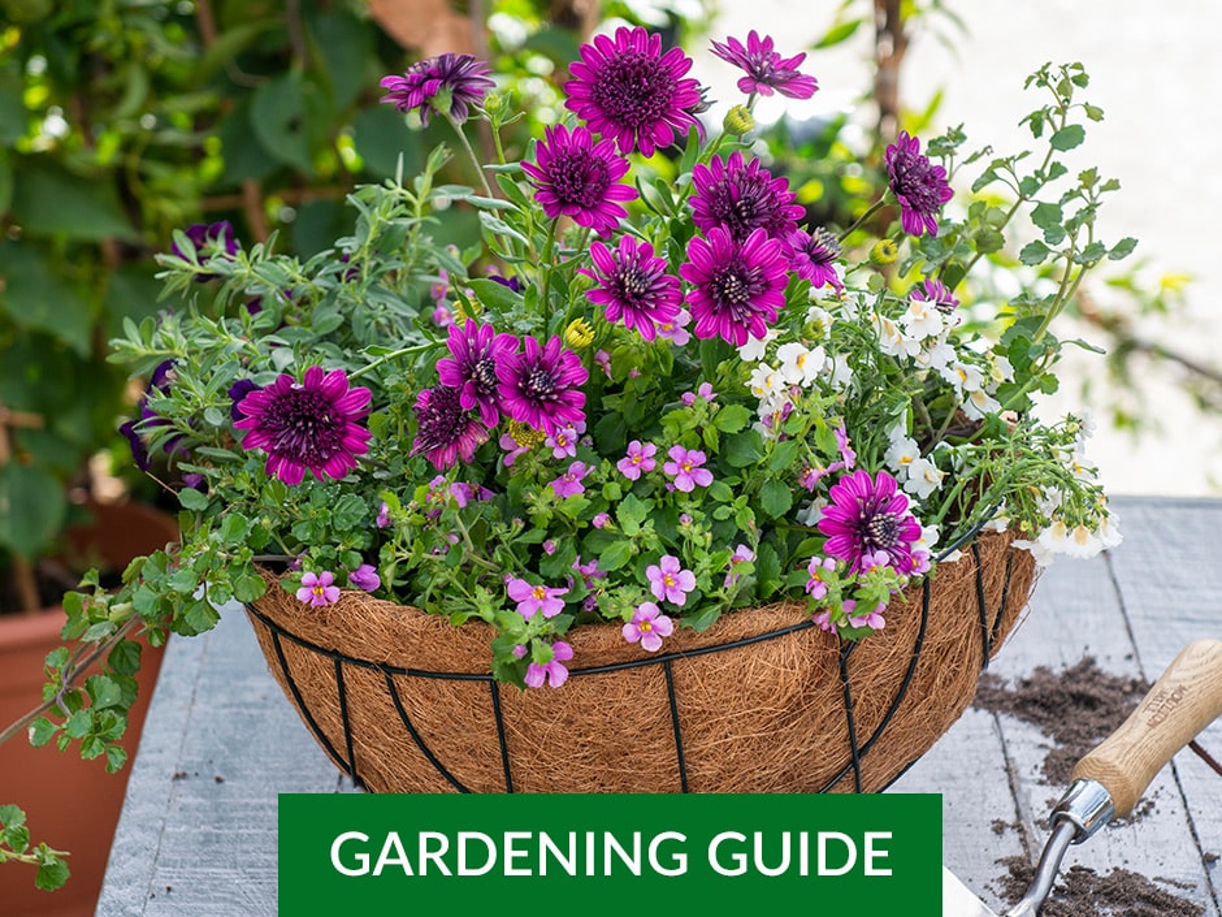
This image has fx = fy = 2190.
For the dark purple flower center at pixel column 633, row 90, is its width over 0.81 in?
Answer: Yes.
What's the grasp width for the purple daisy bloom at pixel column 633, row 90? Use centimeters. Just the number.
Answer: 5.9
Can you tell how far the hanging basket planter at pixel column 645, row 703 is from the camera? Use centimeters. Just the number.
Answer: 97.4
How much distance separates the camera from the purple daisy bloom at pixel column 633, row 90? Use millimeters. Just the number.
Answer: 953
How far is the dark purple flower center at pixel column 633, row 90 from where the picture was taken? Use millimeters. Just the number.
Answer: 953
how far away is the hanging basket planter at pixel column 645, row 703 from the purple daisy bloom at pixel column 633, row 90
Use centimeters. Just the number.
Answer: 26.9
